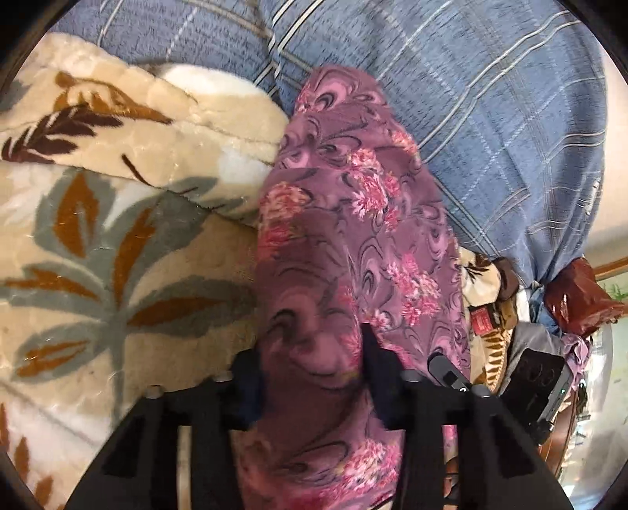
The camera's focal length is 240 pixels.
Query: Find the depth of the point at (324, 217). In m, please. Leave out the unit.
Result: 0.101
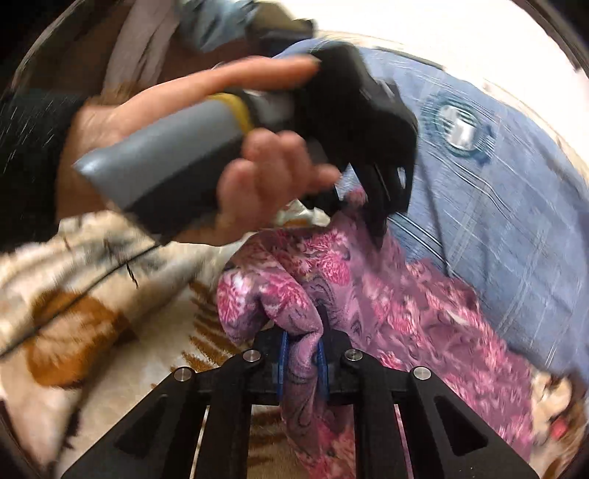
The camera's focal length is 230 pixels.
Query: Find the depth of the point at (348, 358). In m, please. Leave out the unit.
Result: 0.073
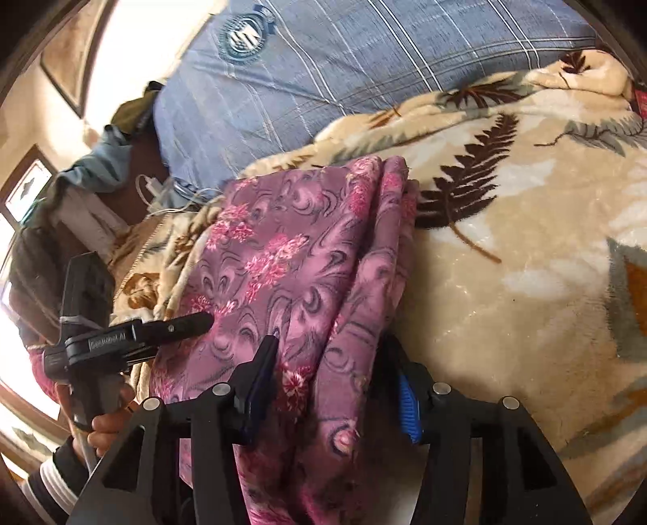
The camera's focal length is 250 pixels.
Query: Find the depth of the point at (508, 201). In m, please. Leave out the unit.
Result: 0.109
